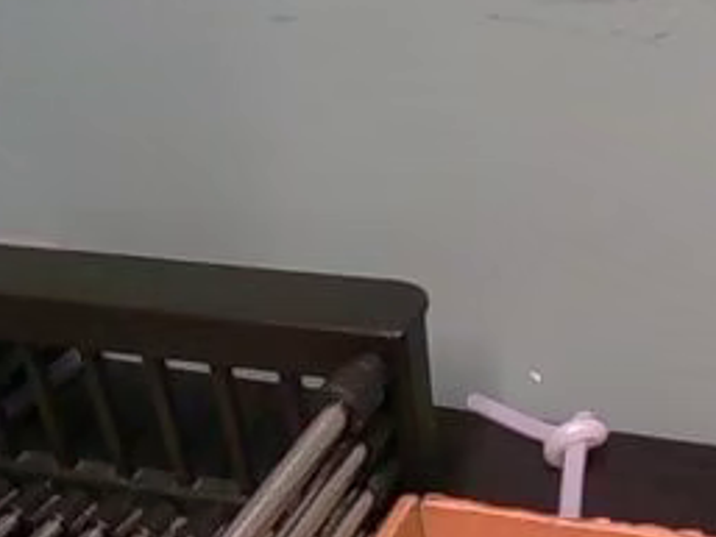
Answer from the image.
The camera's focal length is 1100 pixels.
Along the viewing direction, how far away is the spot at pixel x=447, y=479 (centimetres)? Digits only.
38
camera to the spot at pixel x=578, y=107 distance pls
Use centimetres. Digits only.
36
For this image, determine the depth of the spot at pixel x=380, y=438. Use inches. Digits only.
12
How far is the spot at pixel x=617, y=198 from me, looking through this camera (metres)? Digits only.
0.37
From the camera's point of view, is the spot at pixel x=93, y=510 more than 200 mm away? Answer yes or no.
Yes.
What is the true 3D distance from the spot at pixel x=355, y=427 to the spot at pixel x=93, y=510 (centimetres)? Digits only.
12
